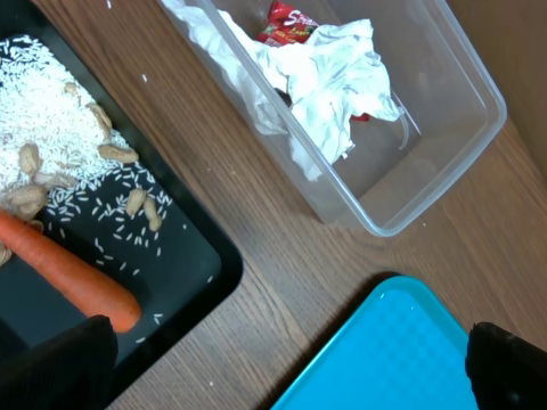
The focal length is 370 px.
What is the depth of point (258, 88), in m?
0.284
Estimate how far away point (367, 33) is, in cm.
32.9
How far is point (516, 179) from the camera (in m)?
0.472
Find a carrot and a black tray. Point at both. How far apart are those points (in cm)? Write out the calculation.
Carrot: pixel (88, 288), depth ≈ 26.3 cm
Black tray: pixel (11, 312), depth ≈ 26.8 cm
Difference in the image plane ≈ 6.2 cm
Depth difference = 26.8 - 26.3 = 0.5 cm
Straight-line distance = √(difference in the image plane² + depth difference²) = √(6.2² + 0.5²) = 6.2 cm
